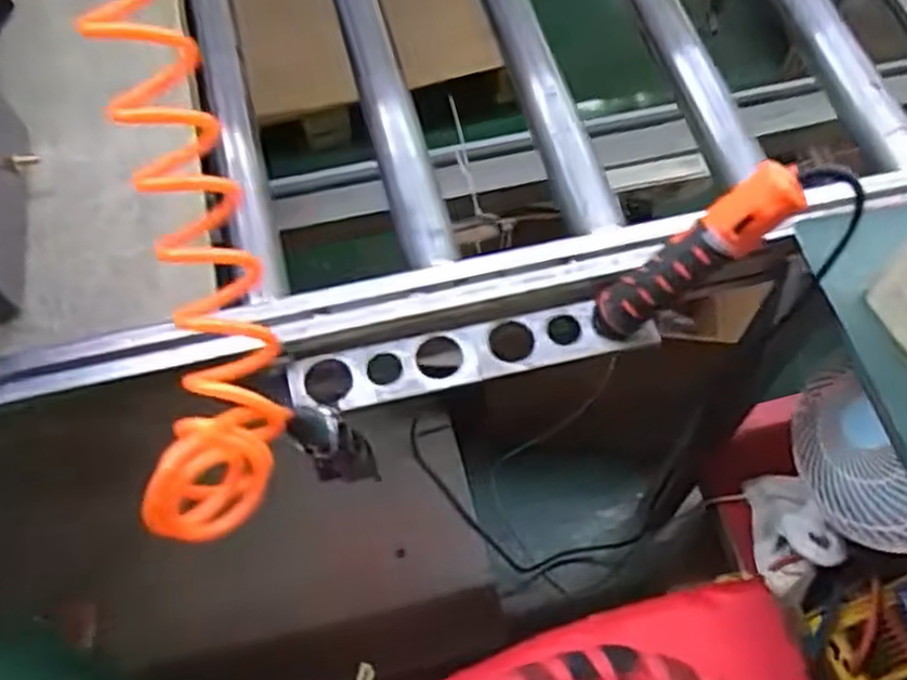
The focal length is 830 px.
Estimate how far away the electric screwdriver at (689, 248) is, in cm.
62.6
